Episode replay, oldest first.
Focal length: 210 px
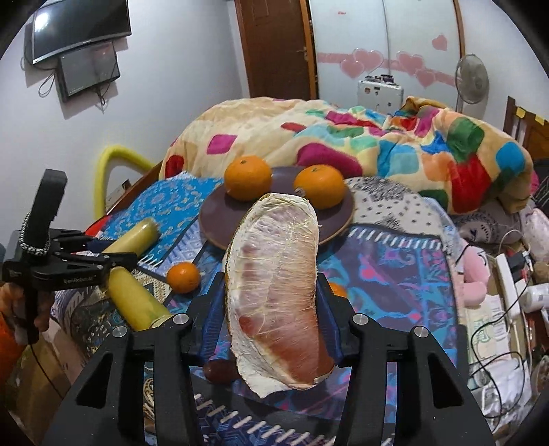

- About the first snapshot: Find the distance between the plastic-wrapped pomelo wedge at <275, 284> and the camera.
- It's 103 mm away.
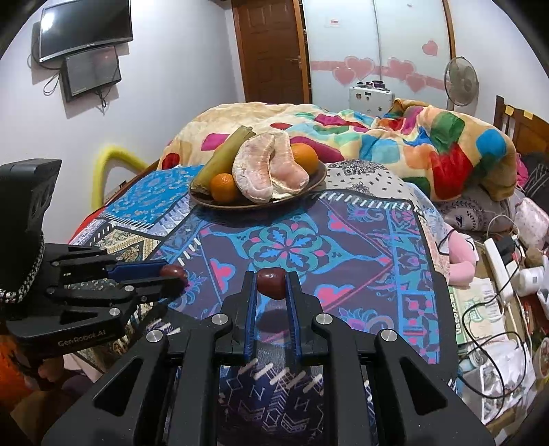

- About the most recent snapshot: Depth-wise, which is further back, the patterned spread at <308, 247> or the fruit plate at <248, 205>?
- The fruit plate is the more distant one.
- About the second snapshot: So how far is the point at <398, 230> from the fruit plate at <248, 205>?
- Estimated: 164 mm.
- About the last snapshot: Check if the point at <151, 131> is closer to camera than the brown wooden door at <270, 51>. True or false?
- True
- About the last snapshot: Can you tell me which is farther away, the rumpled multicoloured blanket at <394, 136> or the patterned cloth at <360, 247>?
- That would be the rumpled multicoloured blanket.
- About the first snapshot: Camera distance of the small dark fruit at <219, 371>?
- It's roughly 122 mm from the lens.
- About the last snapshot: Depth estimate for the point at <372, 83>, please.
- Approximately 1301 mm.
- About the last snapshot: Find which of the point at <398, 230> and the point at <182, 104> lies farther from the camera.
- The point at <182, 104> is farther.
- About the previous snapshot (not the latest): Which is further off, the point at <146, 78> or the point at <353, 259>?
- The point at <146, 78> sits farther back.
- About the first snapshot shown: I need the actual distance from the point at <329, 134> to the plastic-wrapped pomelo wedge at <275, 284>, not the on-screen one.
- I get 560 mm.
